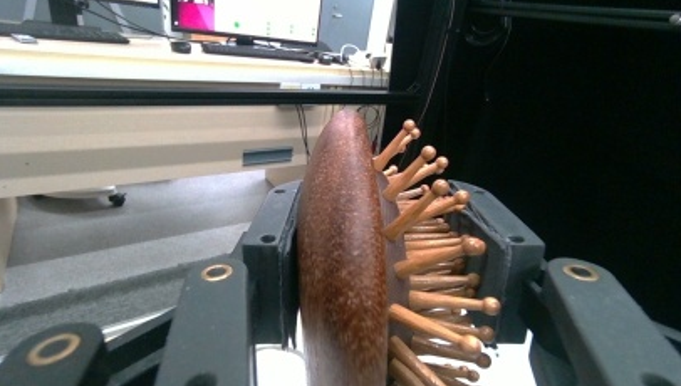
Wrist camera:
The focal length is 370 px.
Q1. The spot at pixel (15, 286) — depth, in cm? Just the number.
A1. 116

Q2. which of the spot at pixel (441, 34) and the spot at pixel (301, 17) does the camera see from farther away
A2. spot at pixel (301, 17)

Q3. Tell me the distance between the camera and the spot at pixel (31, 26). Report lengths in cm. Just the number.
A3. 115

